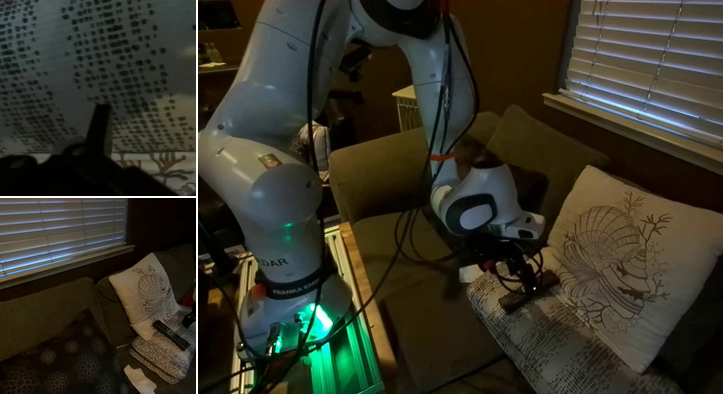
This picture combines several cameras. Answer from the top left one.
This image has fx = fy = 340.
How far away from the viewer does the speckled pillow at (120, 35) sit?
0.288 metres
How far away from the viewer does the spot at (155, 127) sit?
0.323 metres
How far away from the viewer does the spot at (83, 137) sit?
0.365 metres
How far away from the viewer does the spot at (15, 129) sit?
0.402 metres
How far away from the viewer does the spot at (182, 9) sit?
0.261 metres
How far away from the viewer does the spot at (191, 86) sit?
0.280 metres
